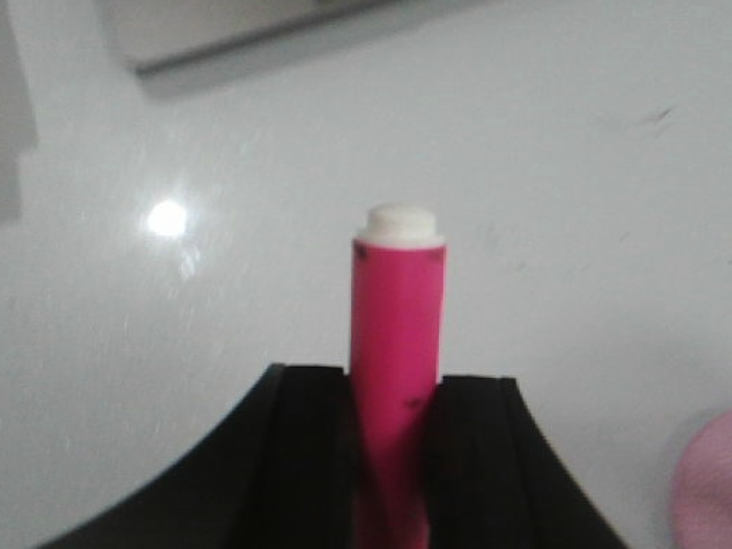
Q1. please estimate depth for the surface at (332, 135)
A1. 29.6 cm

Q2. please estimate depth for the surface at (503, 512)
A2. 8.2 cm

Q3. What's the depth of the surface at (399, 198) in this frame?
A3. 28.8 cm

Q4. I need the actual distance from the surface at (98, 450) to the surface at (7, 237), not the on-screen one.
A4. 9.4 cm

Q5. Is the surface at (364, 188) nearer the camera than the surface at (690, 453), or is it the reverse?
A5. the surface at (690, 453)

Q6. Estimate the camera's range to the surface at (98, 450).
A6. 26.0 cm

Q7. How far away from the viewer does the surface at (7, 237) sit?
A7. 28.4 cm

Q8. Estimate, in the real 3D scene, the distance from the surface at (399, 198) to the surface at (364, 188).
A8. 1.5 cm

